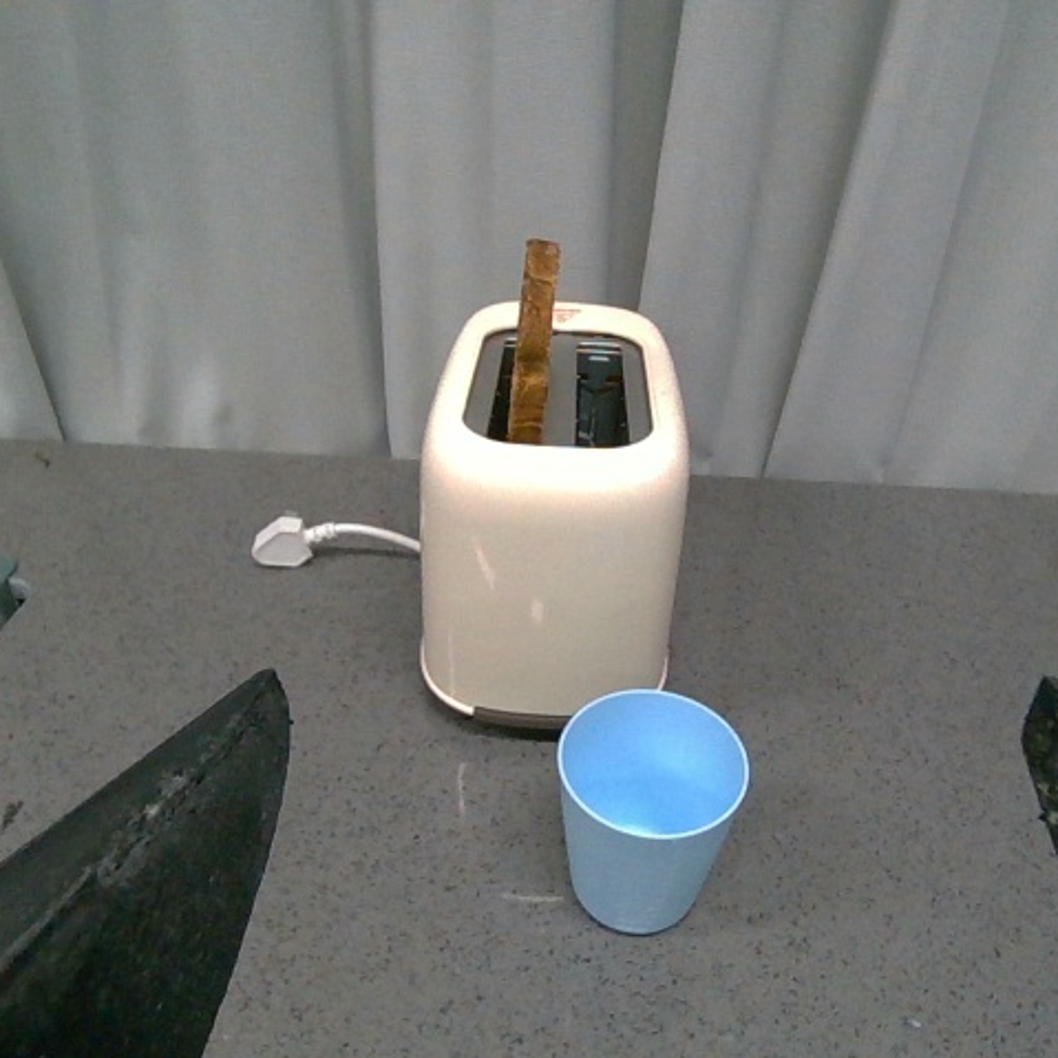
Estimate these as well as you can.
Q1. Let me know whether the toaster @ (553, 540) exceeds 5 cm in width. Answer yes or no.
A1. Yes.

